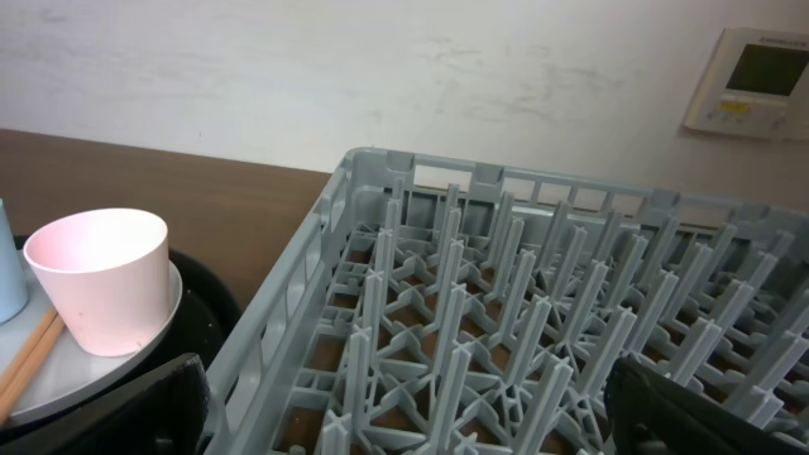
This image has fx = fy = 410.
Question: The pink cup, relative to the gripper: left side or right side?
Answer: left

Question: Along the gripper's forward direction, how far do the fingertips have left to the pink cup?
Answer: 0.179 m

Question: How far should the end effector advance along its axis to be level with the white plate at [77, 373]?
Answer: 0.134 m

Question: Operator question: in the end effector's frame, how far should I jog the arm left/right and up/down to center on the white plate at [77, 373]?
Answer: left by 0.218 m / down by 0.132 m

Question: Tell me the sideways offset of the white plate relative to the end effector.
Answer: left by 0.218 m

